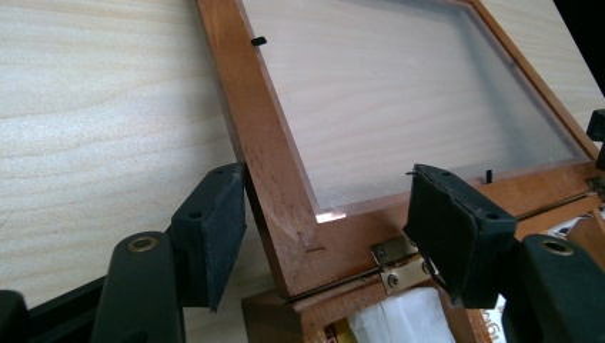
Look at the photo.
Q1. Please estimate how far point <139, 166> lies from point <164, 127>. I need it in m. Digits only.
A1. 0.020

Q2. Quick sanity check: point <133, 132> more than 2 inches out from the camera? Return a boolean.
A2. true

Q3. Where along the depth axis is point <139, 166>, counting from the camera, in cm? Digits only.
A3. 12.2

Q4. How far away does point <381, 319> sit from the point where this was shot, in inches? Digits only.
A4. 3.8

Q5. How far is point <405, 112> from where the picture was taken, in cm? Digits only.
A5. 20.7

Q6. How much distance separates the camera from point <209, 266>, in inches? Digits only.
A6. 2.7

